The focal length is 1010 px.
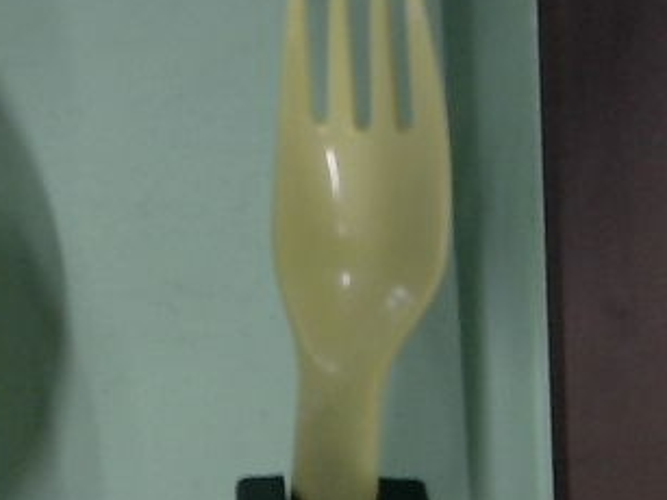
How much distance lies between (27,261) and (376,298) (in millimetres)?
80

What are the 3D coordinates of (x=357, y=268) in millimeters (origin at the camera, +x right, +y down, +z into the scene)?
(3, 3, 151)

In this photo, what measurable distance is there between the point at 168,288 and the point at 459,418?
0.218 ft

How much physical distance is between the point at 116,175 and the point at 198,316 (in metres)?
0.033

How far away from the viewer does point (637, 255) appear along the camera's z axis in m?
0.208

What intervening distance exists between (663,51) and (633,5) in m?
0.011

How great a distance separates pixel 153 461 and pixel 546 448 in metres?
0.082

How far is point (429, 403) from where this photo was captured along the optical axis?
0.699 ft

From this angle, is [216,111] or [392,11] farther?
[216,111]

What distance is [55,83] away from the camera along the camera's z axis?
18.5cm

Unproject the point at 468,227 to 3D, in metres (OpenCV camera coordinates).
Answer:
(0.026, -0.005, 0.201)

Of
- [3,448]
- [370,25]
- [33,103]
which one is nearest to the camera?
[370,25]

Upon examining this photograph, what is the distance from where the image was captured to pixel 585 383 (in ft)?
0.708

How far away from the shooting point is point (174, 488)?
214mm

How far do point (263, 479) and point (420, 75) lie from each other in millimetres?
67

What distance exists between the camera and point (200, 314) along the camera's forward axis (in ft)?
0.664

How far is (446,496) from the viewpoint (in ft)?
0.724

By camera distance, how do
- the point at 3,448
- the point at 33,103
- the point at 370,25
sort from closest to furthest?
the point at 370,25 → the point at 33,103 → the point at 3,448

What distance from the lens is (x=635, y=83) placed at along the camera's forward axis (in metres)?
0.197

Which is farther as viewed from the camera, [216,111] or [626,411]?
[626,411]

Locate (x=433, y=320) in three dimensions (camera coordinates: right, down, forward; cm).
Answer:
(2.0, 1.4, 20.7)

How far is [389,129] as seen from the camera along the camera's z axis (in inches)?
5.91
